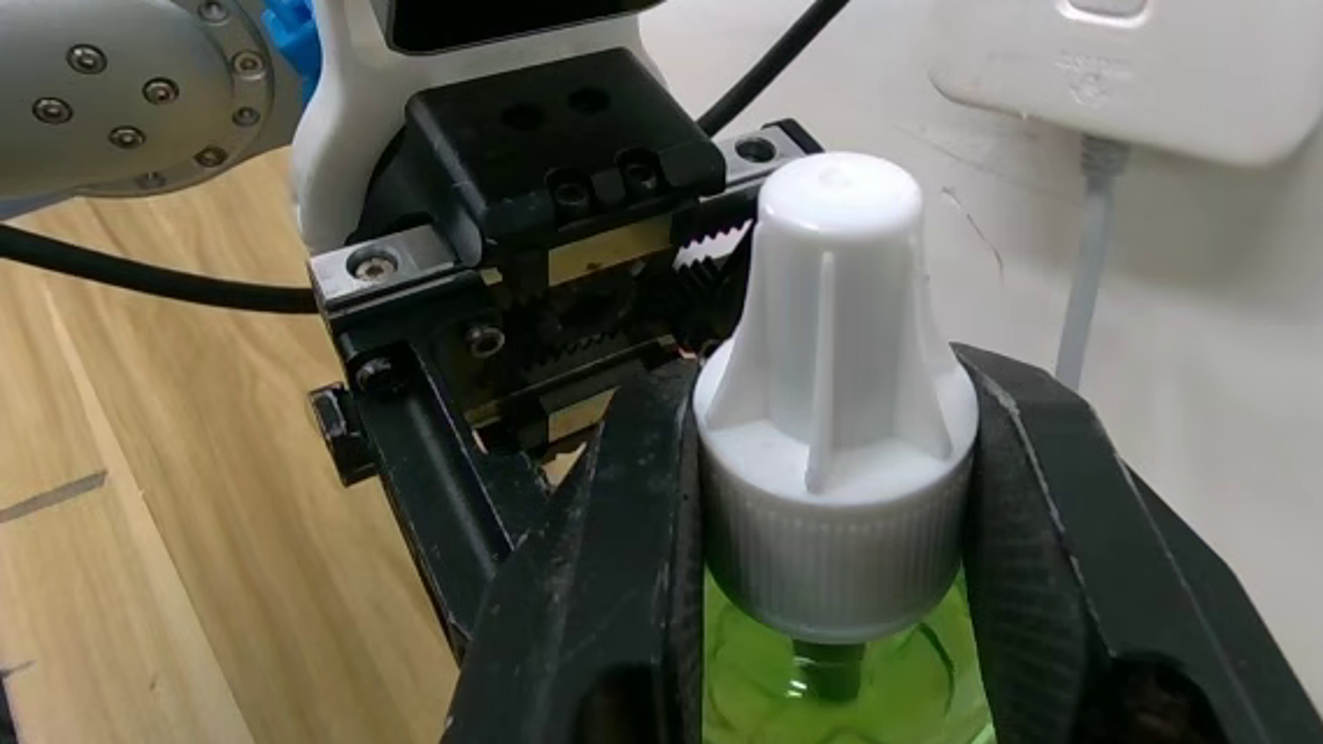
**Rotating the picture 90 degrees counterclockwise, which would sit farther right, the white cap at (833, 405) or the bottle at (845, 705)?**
The bottle

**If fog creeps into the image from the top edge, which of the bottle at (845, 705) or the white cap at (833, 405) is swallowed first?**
The white cap

